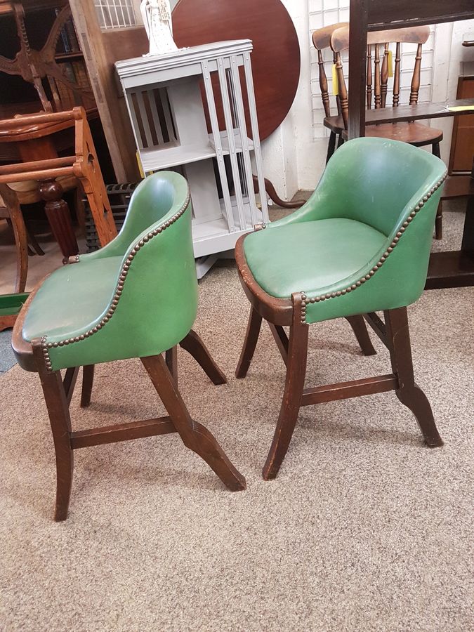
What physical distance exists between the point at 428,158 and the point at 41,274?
2270 mm

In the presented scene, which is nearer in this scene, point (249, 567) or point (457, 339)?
point (249, 567)

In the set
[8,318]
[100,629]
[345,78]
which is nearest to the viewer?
[100,629]

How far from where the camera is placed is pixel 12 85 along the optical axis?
10.4 feet

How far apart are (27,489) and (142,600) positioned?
1.72 ft

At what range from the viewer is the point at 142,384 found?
5.57ft

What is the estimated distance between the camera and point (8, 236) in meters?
3.38

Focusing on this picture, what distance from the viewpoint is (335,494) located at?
1.18m

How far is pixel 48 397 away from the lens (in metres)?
1.08

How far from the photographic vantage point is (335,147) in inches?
110

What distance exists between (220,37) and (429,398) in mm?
2184

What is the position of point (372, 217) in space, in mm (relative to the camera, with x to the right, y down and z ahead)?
(363, -265, 1248)

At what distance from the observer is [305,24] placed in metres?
2.70

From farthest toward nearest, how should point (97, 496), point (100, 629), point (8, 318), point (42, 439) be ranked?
point (8, 318), point (42, 439), point (97, 496), point (100, 629)

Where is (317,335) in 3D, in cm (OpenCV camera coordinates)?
(31, 8, 181)

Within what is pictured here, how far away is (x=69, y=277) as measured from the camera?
1283 millimetres

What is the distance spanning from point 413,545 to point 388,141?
975 millimetres

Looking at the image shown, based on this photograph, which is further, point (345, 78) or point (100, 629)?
point (345, 78)

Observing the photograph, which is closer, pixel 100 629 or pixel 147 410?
pixel 100 629

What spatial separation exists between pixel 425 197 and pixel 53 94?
257 centimetres

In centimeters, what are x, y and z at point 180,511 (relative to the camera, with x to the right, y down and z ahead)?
(-15, 50, 120)

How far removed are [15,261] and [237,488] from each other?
238 cm

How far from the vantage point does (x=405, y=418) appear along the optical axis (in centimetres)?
137
